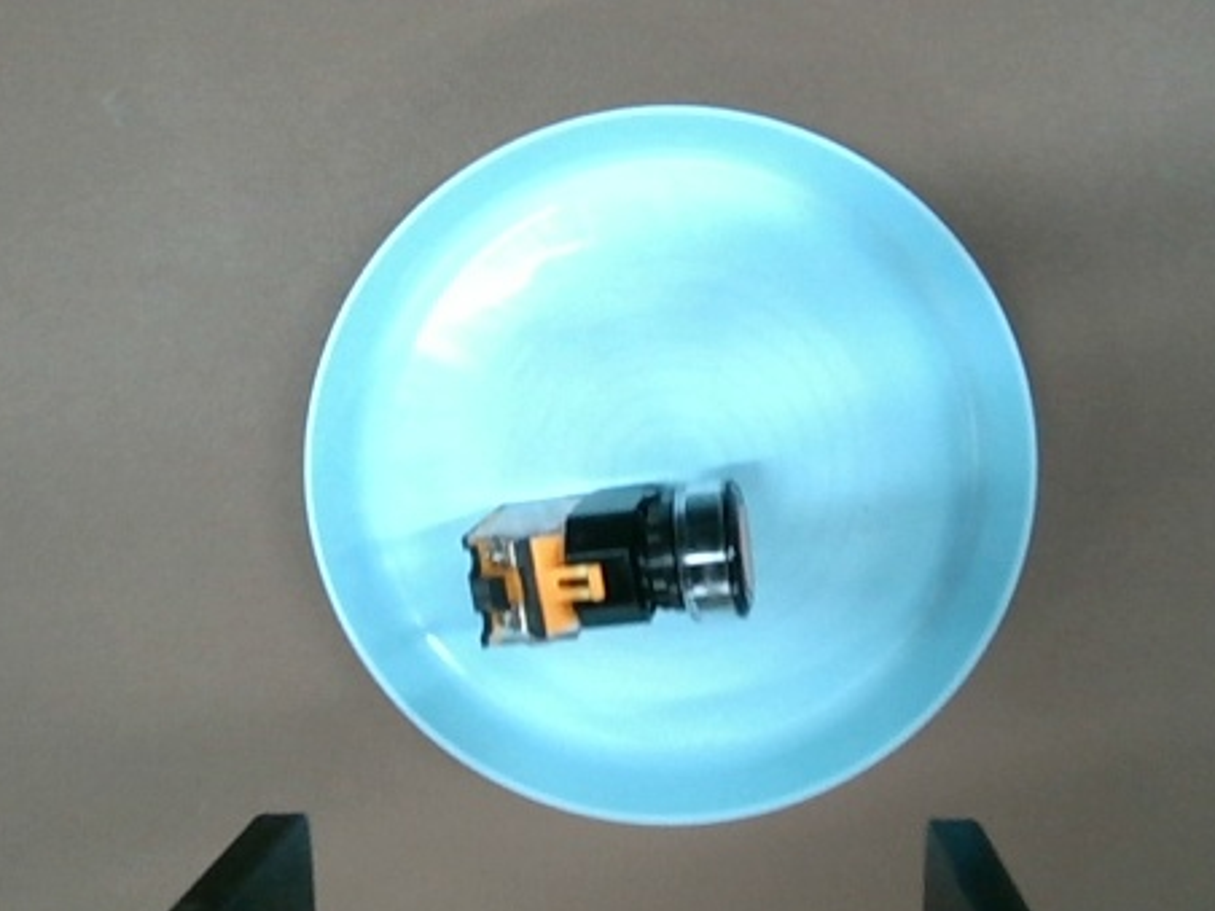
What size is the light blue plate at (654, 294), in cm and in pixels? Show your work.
Real size ≈ 18.4 cm
Edges: (307, 466), (1033, 466)
Size in the image = 1033 − 307 = 726 px
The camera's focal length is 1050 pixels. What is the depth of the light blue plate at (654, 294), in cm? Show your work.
Depth = focal length × real size ÷ size in the image = 1050 × 18.4 ÷ 726 = 26.6 cm
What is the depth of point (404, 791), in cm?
30.0
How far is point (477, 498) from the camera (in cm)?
27.8
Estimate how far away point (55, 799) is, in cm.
29.8
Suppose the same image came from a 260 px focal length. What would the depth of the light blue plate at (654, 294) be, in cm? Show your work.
Depth = focal length × real size ÷ size in the image = 260 × 18.4 ÷ 726 = 6.6 cm
